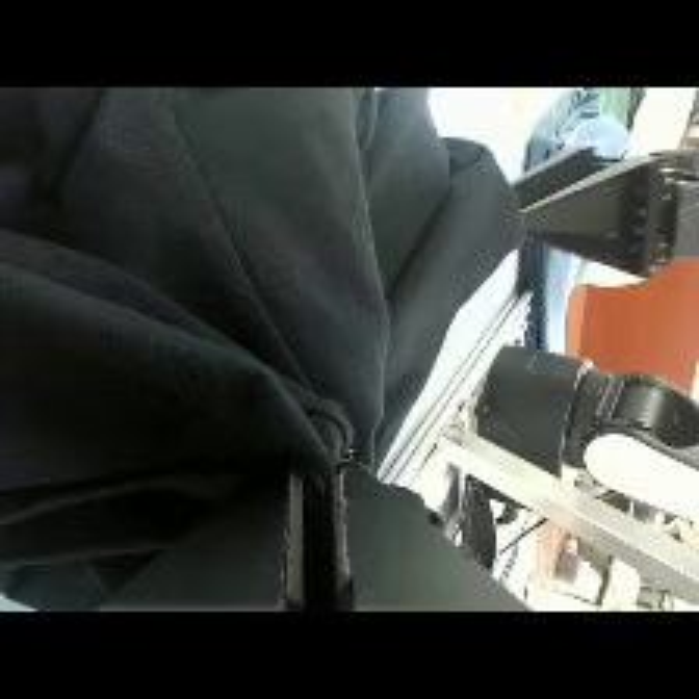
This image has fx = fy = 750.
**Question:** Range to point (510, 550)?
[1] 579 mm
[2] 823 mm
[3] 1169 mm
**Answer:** [2]

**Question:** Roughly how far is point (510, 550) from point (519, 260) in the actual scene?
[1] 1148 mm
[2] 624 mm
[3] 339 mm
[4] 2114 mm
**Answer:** [3]

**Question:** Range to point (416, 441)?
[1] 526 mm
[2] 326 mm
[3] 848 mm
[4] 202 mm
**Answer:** [1]

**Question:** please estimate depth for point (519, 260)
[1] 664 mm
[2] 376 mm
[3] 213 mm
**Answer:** [1]

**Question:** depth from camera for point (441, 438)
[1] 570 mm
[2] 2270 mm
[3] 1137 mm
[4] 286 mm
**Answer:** [1]

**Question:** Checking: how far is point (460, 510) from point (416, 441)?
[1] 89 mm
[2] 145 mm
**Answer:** [2]

